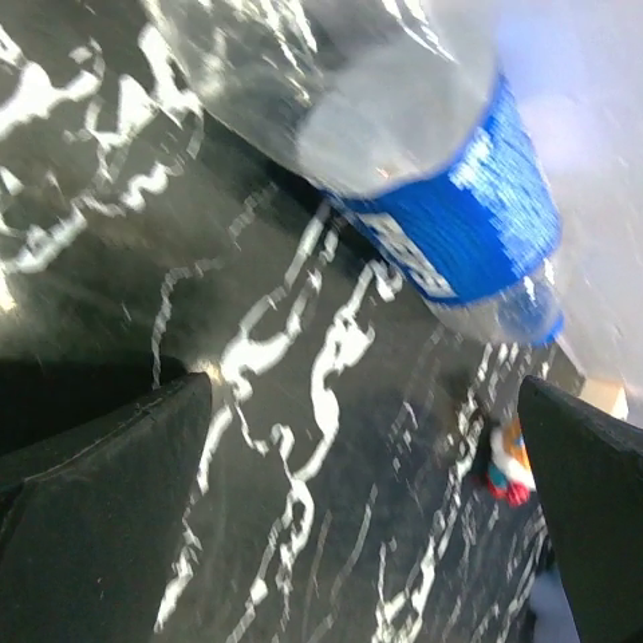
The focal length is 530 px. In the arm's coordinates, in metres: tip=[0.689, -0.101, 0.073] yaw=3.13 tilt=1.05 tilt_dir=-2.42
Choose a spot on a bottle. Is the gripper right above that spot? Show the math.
Bottle: pixel (378, 99)
Where the gripper would land: (272, 362)
Gap right in the picture ≈ -0.008 m (as if seen from straight overhead; perspective puts the point's pixel right of the landing spot)
Gap up in the picture ≈ 0.076 m
Picture right, in the arm's axes = (cos(yaw), sin(yaw)) = (cos(3.13), sin(3.13)) = (-1.000, 0.012)
Picture up, in the arm's axes = (-sin(yaw), cos(yaw)) = (-0.012, -1.000)
Move = gap right × picture right + gap up × picture up = -0.008 × (-1.000, 0.012) + 0.076 × (-0.012, -1.000) = (0.007, -0.076) m
New position = tip + move = (0.689, -0.101) + (0.007, -0.076) = (0.696, -0.177) m
Length of the move = √(0.007² + (-0.076)²) = 0.076 m
Lined up (within 0.02 m)? 0.076 ≥ 0.02, so no
